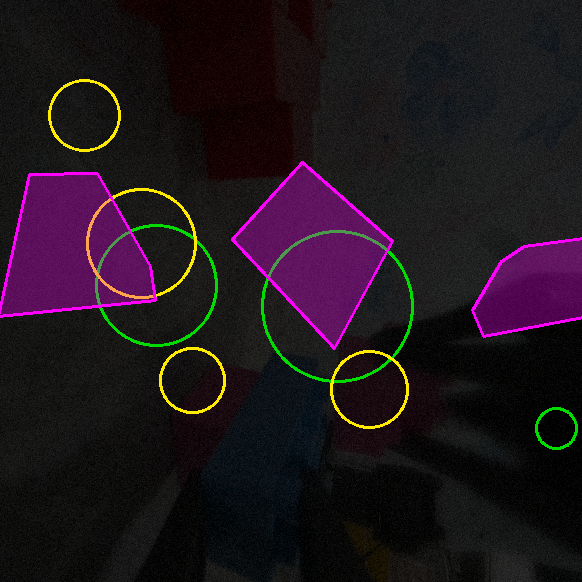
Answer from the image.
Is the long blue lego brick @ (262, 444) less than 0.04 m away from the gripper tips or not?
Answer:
Yep
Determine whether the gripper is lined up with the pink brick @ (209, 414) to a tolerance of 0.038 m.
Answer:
Yep
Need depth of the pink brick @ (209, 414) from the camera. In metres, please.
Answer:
Its depth is about 0.101 m.
